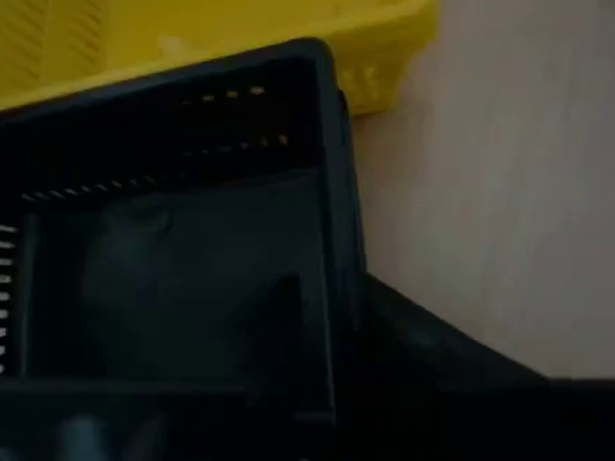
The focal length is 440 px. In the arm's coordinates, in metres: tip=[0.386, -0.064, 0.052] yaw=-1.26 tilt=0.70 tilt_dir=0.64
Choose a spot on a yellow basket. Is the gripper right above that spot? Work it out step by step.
Yellow basket: at (68, 31)
Where the gripper would land: (360, 317)
Gap right in the image ≈ -0.122 m
Gap up in the image ≈ 0.127 m
Image right, in the arm's axes = (cos(yaw), sin(yaw)) = (cos(-1.26), sin(-1.26)) = (0.306, -0.952)
Image up, in the arm's axes = (-sin(yaw), cos(yaw)) = (0.952, 0.306)
Move = gap right · image right + gap up · image up = -0.122 · (0.306, -0.952) + 0.127 · (0.952, 0.306) = (0.084, 0.155) m
Target = tip + move = (0.386, -0.064) + (0.084, 0.155) = (0.470, 0.091) m
Length of the move = √(0.084² + 0.155²) = 0.176 m
Lined up (within 0.02 m)? 0.176 ≥ 0.02, so no
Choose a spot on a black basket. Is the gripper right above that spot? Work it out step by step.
Black basket: at (108, 237)
Where the gripper would land: (360, 317)
Gap right in the image ≈ -0.091 m
Gap up in the image ≈ 0.030 m
Image right, in the arm's axes = (cos(yaw), sin(yaw)) = (cos(-1.26), sin(-1.26)) = (0.306, -0.952)
Image up, in the arm's axes = (-sin(yaw), cos(yaw)) = (0.952, 0.306)
Move = gap right · image right + gap up · image up = -0.091 · (0.306, -0.952) + 0.030 · (0.952, 0.306) = (0.001, 0.096) m
Target = tip + move = (0.386, -0.064) + (0.001, 0.096) = (0.387, 0.032) m
Length of the move = √(0.001² + 0.096²) = 0.096 m
Lined up (within 0.02 m)? 0.096 ≥ 0.02, so no
